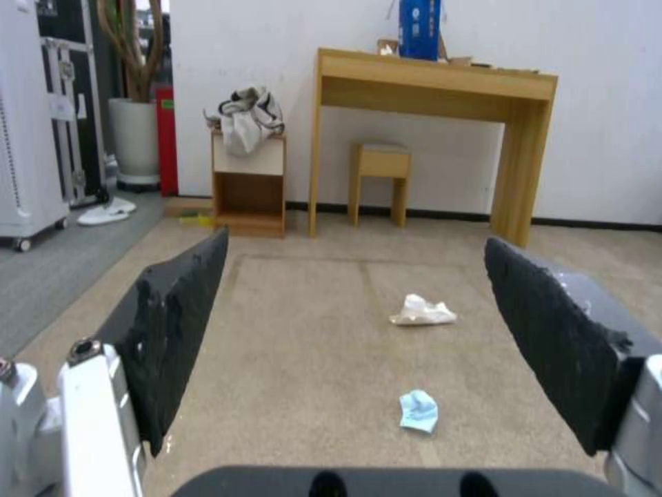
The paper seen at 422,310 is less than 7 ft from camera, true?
yes
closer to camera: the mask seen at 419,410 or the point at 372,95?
the mask seen at 419,410
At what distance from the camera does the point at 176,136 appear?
7.4 ft
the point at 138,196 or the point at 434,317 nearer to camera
the point at 434,317
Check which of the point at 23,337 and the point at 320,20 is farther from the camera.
the point at 320,20
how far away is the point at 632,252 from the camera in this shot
7.3 ft
